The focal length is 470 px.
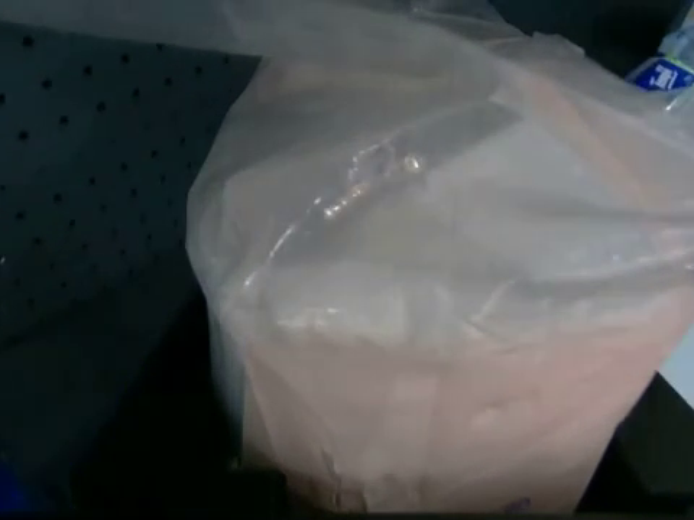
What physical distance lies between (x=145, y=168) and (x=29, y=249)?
0.319 feet

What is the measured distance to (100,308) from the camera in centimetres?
38.6

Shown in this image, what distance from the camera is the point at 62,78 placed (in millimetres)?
283

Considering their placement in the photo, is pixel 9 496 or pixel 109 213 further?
pixel 109 213

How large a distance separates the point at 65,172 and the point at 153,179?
67mm

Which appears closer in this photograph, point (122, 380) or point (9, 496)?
point (9, 496)

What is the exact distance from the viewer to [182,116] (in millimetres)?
359

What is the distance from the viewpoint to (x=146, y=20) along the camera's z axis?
300 mm

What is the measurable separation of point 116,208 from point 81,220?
26 millimetres

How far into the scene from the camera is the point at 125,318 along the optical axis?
0.38 m

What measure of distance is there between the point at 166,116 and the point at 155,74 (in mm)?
32

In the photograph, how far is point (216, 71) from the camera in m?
0.36

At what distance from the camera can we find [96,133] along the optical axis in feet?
1.04

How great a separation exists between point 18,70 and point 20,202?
0.08m

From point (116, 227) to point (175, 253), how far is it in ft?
0.22

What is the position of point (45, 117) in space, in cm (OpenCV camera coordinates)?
(-18.5, -8.7, 28.6)

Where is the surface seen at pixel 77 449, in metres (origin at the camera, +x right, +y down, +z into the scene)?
(-0.182, 0.128, 0.313)

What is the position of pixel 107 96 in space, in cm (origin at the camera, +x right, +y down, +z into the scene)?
(-15.8, -10.8, 30.9)

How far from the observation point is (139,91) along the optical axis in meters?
0.32

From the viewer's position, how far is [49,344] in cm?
35.9
